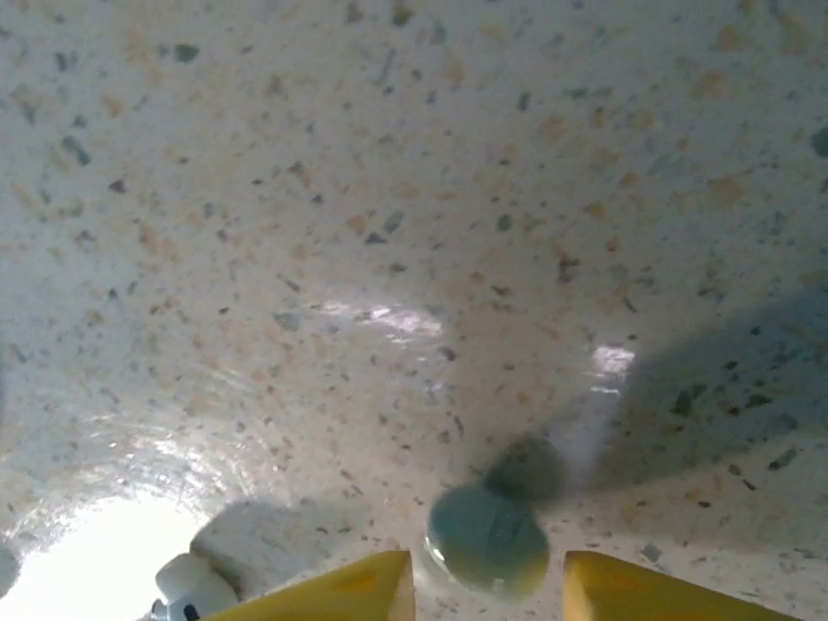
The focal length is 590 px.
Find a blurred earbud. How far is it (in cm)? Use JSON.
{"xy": [488, 539], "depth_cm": 9.2}
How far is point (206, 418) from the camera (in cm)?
11.4
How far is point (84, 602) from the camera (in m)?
0.183
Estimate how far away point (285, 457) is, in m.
0.113
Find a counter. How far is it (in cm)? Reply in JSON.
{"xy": [449, 181], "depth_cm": 7.4}
